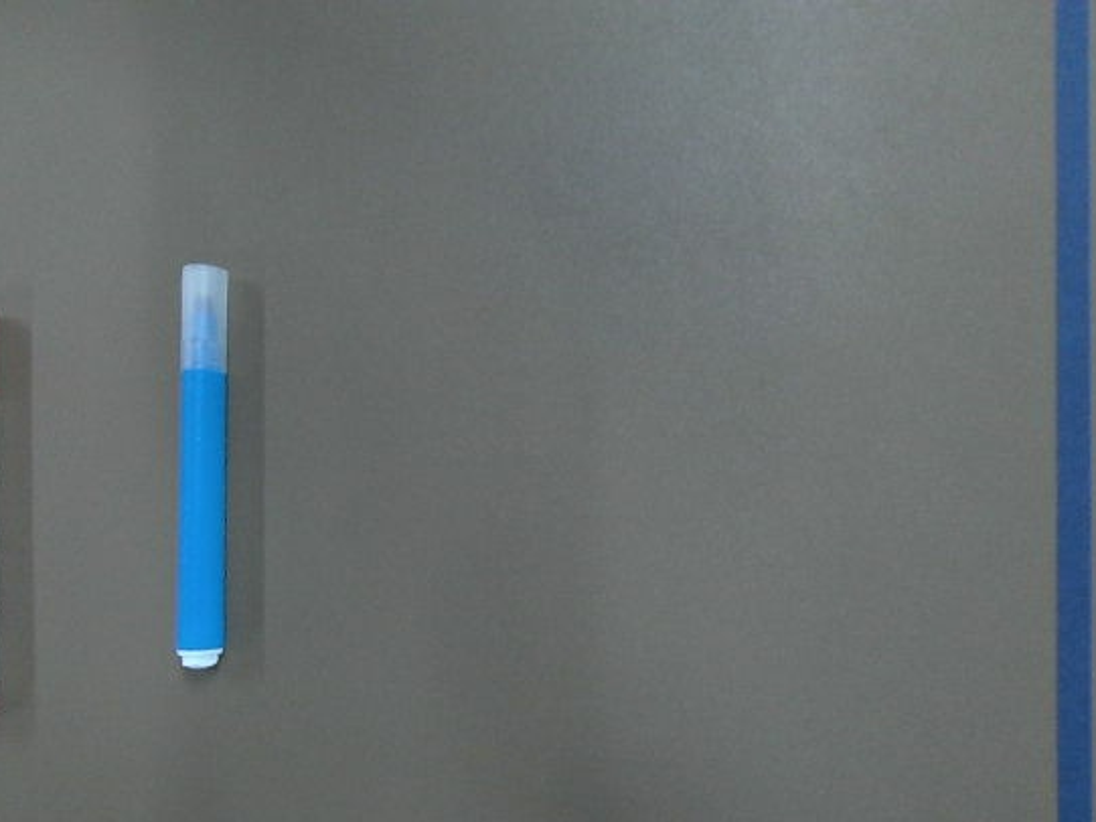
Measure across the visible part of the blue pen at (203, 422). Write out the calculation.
Actual size ≈ 13.4 cm
Edge pixels: (200, 667), (205, 266)
Apparent size = √((205 - 200)² + (667 - 266)²) = 401 px
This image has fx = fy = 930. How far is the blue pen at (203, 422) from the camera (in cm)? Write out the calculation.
Distance = focal length · actual size / apparent size = 930 · 13.4 / 401 = 31.1 cm
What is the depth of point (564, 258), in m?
0.312
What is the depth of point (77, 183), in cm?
33.5
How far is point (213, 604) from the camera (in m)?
0.310
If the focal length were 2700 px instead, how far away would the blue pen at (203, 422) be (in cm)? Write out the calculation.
Distance = focal length · actual size / apparent size = 2700 · 13.4 / 401 = 90.2 cm
